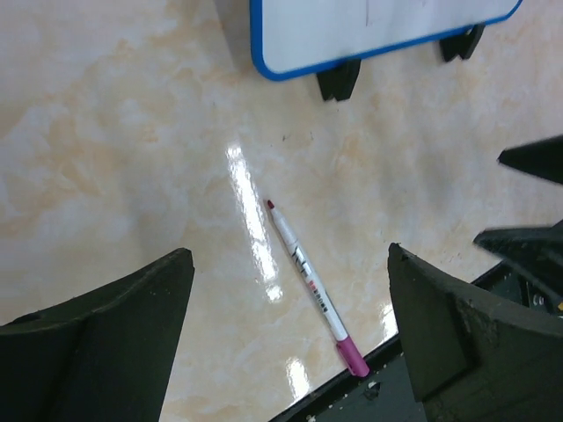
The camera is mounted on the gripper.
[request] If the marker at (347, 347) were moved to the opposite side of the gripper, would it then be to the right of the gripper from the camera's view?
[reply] no
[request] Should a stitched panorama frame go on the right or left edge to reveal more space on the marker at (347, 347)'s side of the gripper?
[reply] right
